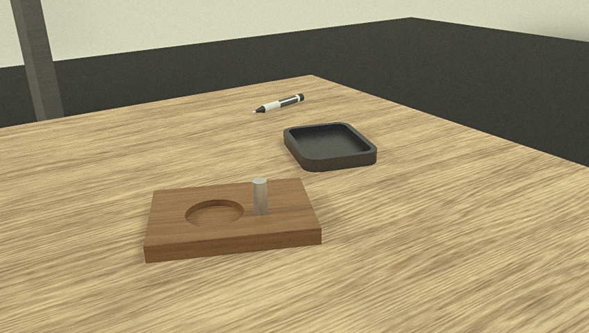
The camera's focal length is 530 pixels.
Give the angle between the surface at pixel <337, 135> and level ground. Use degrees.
0
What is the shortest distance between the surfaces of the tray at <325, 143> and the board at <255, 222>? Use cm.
5
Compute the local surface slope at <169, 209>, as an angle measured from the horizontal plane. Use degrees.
0
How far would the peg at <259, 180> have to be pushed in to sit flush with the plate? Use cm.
3
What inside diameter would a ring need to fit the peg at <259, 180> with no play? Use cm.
1
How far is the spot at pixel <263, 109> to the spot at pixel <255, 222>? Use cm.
33
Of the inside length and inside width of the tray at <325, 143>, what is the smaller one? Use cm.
7
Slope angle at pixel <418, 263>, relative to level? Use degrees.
0
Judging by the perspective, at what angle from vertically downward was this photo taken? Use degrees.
67
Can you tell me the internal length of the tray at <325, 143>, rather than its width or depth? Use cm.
10
